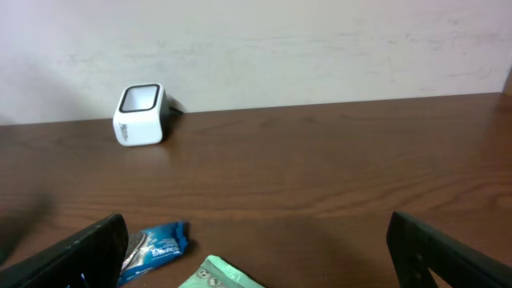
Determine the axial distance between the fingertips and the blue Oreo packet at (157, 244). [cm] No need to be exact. Around 13 cm forward.
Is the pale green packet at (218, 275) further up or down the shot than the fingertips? The pale green packet at (218, 275) is further down in the shot.
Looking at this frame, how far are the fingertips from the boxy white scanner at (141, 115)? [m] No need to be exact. 0.45 m in a straight line.
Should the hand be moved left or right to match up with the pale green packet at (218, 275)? Hmm, left.
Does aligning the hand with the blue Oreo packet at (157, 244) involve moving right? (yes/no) no
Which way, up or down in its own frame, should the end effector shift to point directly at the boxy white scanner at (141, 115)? It's down in the gripper's frame.
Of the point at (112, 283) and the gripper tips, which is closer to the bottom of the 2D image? The point at (112, 283) is nearer the bottom of the 2D image than the gripper tips.
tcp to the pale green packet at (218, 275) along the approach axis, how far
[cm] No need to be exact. 10 cm in the pointing direction.
